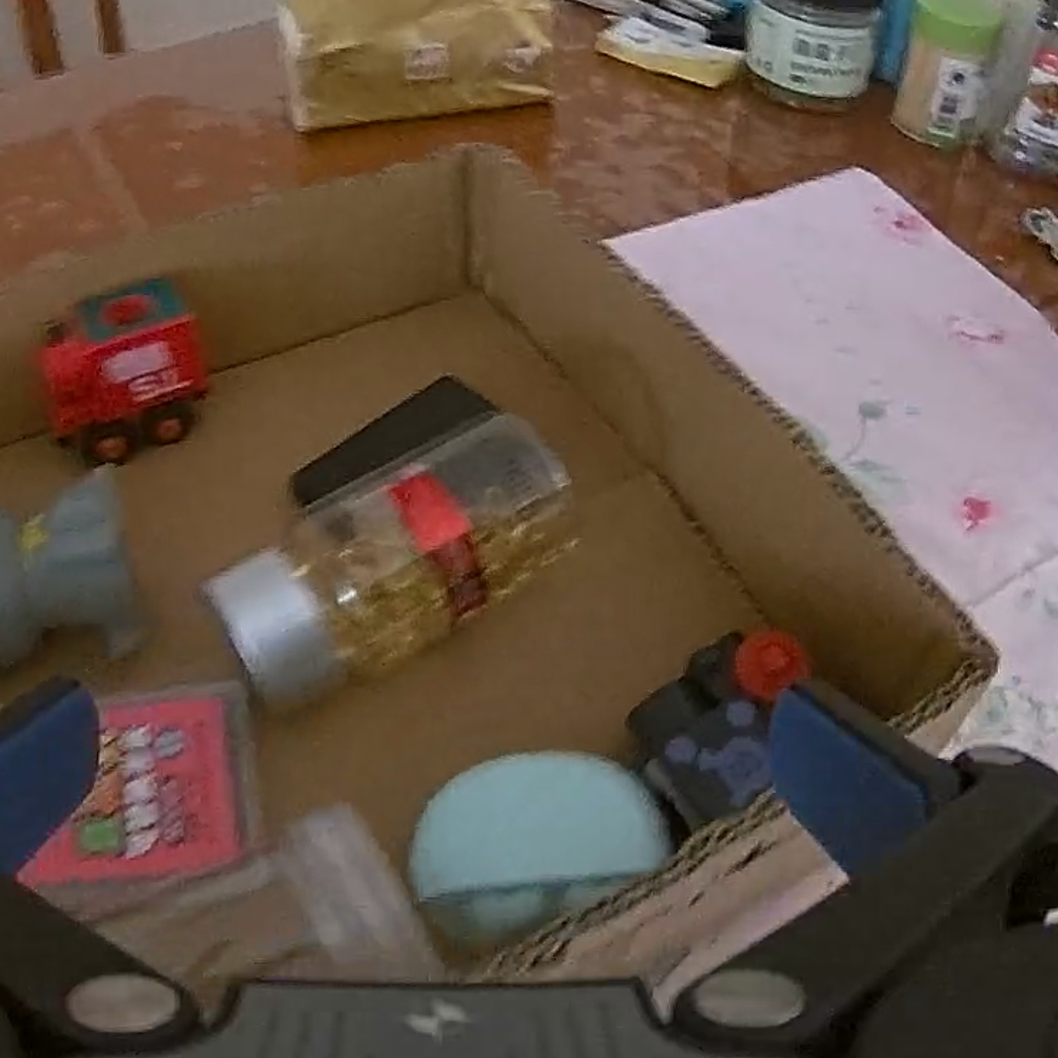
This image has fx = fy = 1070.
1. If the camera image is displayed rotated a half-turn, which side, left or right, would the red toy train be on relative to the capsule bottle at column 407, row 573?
right
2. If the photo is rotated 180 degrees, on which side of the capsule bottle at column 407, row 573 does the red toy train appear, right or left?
right
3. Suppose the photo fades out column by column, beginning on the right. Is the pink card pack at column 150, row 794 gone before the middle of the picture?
no
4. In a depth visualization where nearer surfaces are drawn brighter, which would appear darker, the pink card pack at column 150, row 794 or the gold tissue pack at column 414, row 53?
the gold tissue pack
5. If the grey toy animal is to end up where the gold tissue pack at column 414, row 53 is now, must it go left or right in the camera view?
right
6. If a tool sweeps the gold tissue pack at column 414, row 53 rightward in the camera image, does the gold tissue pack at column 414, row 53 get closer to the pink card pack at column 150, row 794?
no
